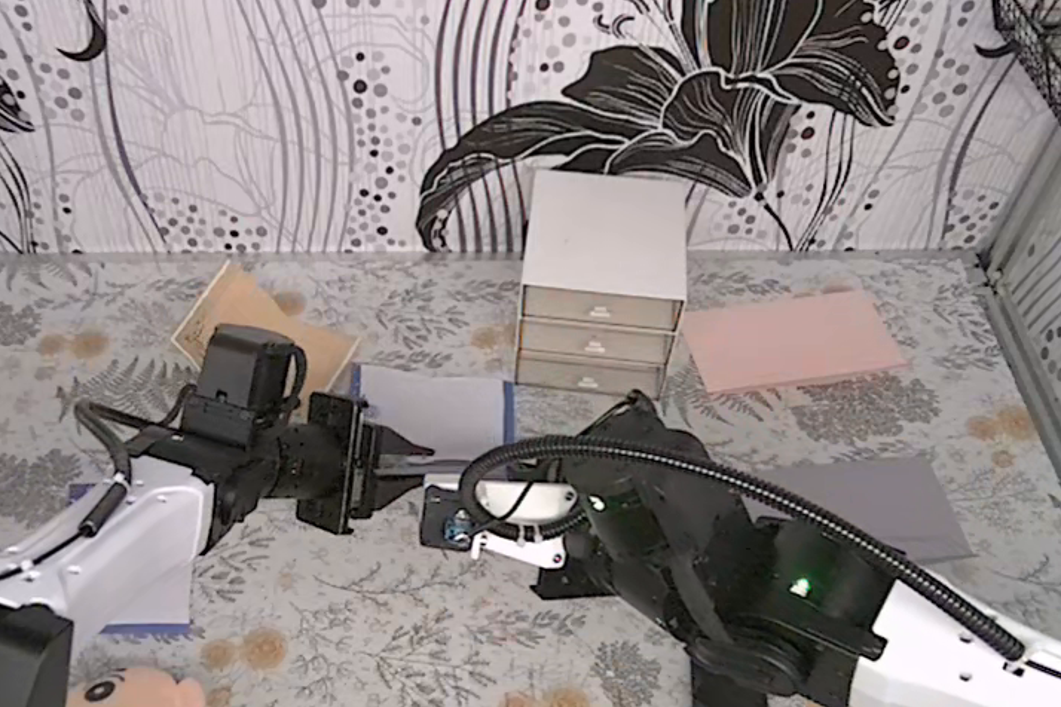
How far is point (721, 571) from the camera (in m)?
0.548
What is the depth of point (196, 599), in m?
0.966
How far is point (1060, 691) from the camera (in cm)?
46.5
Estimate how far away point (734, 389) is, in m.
1.118
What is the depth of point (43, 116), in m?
1.121
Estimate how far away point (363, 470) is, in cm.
79.7
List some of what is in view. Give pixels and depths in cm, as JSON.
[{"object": "pink envelope", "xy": [795, 337], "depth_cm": 116.1}]
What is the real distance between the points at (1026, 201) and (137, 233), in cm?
98.8
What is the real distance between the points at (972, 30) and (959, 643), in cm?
78.0
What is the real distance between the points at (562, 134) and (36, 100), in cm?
54.5
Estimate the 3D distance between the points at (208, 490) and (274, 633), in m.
0.334
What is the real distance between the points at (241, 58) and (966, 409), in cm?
81.1
